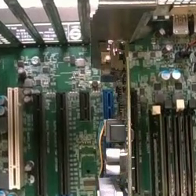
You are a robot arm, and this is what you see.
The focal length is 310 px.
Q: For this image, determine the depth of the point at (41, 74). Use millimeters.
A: approximately 276 millimeters
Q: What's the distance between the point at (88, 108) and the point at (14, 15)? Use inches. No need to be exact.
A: approximately 4 inches
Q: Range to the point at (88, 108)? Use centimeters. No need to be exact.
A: approximately 27 centimeters
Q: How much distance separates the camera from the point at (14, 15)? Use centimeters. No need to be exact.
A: approximately 20 centimeters
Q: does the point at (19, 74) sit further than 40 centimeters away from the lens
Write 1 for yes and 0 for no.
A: 0
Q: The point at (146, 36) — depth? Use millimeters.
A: approximately 279 millimeters
